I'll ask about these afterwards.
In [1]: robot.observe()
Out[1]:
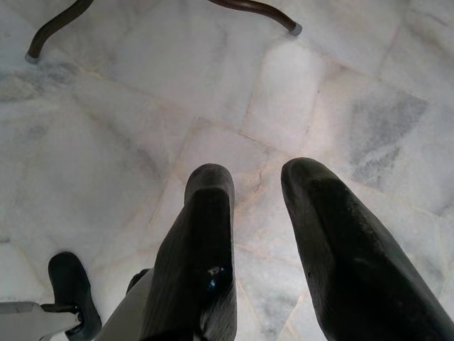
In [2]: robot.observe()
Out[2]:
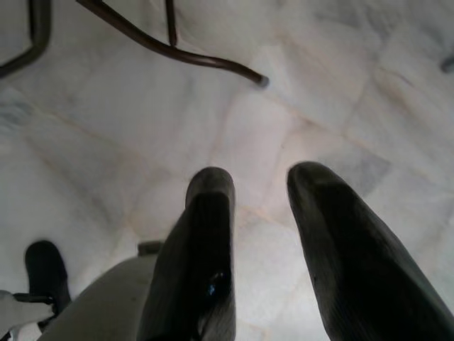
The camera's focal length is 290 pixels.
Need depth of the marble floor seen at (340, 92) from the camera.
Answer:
70.6 centimetres.
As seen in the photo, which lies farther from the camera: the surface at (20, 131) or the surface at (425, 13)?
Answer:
The surface at (425, 13).
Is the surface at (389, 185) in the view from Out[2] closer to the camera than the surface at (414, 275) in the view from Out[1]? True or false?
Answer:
False.
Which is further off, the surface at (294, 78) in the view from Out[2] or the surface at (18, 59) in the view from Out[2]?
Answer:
The surface at (294, 78) in the view from Out[2].
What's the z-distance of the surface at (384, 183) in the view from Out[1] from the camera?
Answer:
68.3 centimetres.
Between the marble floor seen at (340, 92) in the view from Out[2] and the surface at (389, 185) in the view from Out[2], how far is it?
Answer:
25.7 centimetres.
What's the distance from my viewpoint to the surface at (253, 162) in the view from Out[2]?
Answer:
67.5 centimetres.
